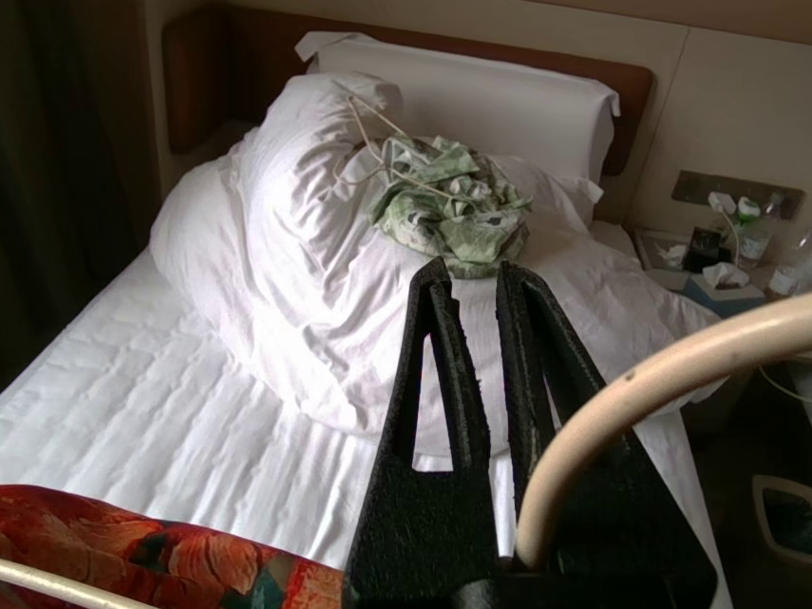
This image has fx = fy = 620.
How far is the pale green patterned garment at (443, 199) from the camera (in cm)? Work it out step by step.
Actual size: about 26.7 cm
Opposite edges: (383, 164), (522, 247)
Size in the image = sqrt((522 - 383)^2 + (247 - 164)^2) = 162 px
Distance = focal length * actual size / size in the image = 620 * 26.7 / 162 = 102.2 cm
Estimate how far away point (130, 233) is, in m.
2.15
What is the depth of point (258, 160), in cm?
111.5
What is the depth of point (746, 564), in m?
1.32
